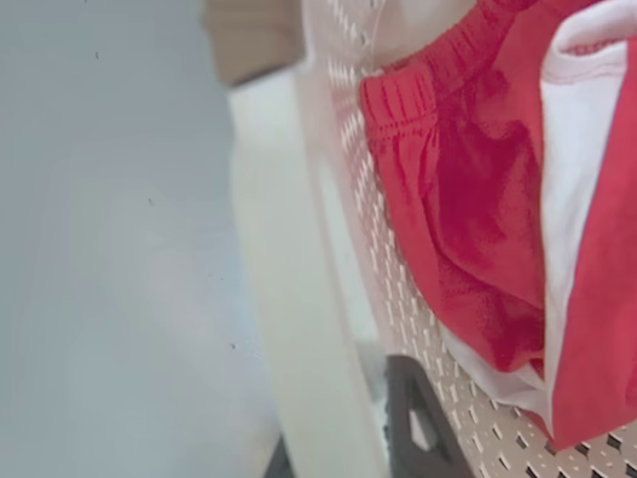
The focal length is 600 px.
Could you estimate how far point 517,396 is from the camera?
0.567 feet

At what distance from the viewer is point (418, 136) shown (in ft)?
0.48

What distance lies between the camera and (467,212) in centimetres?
15.1

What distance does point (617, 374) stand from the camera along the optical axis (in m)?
0.14

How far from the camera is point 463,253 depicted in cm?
15.2

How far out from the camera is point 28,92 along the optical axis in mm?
356

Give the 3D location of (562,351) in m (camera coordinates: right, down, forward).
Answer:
(0.060, 0.028, 0.141)

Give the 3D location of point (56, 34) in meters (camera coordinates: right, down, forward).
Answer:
(-0.144, -0.112, 0.351)

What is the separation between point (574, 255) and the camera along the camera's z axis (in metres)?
0.13

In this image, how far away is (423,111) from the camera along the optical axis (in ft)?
0.48

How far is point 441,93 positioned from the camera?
151mm

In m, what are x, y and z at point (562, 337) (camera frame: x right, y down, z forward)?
(0.059, 0.024, 0.139)
